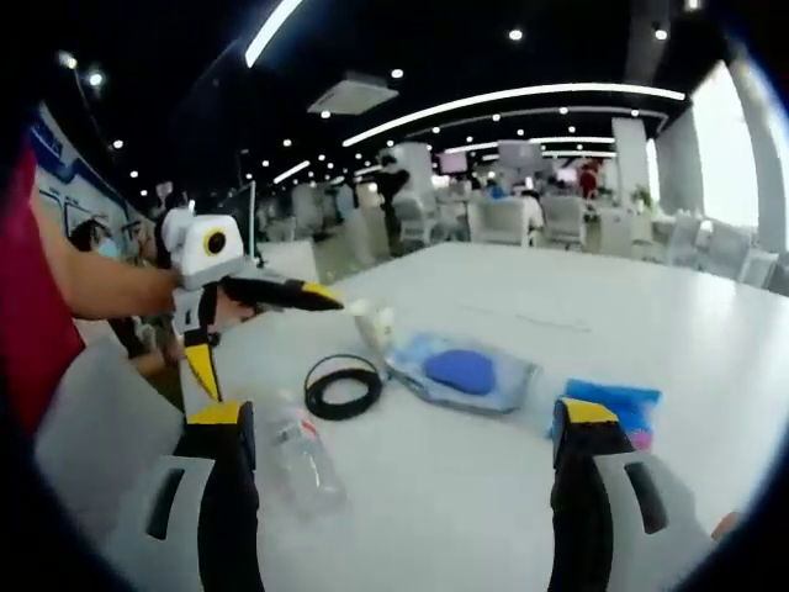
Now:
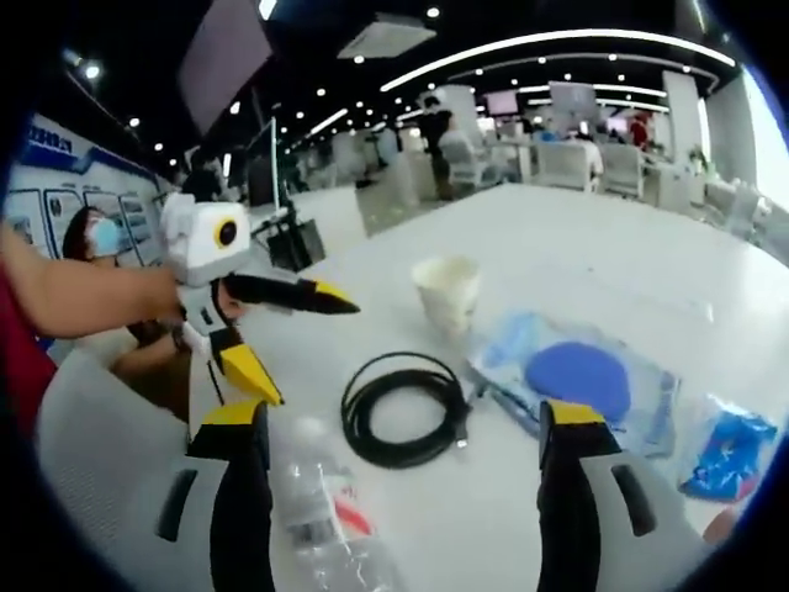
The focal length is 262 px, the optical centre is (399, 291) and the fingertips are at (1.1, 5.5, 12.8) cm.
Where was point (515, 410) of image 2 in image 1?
[414, 387]
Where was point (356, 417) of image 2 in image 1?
[313, 396]
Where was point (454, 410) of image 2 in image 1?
[373, 385]
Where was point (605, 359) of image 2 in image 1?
[479, 358]
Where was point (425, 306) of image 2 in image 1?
[359, 329]
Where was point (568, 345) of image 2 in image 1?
[454, 351]
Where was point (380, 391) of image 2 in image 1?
[328, 380]
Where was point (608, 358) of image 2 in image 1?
[481, 358]
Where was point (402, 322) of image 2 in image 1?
[343, 338]
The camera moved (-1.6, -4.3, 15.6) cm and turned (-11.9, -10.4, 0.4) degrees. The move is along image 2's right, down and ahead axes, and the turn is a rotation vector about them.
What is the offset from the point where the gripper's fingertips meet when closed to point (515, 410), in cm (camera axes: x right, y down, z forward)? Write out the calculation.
In image 1: (414, 387)
Lens distortion: too large to triangulate
Estimated depth ≈ 18.9 cm
Right of the camera ≈ 9.8 cm
Down from the camera ≈ 10.0 cm
From the fingertips = (right, down, depth) − fingertips = (9.8, 10.0, 18.9) − (1.1, 5.5, 12.8) = (8.7, 4.5, 6.1) cm
If I closed now, would that point be between the fingertips? no
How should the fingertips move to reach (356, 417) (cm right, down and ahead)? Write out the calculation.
In image 1: (313, 396)
Lens distortion: small
With the camera's turn undone = (313, 396) rotated by (11.9, 10.4, -0.4) degrees = (367, 334)
Disparity in y = 334 − 417 = -83 px
Pixels from centre = 334 − 291 = 43 px
Depth = (focal length × move down − pixels from centre × move ahead) / disparity = (262 × (-4.3) − 43 × 15.6) / (-83) = (-1126.6 − 670.8) / (-83) = -1797.4 / (-83) = 21.7 cm
Right of the camera ≈ -3.9 cm
Down from the camera ≈ 11.5 cm
From the fingertips = (right, down, depth) − fingertips = (-3.9, 11.5, 21.7) − (1.1, 5.5, 12.8) = (-5.0, 6.0, 8.9) cm
If I closed now, would that point be between the fingertips? no
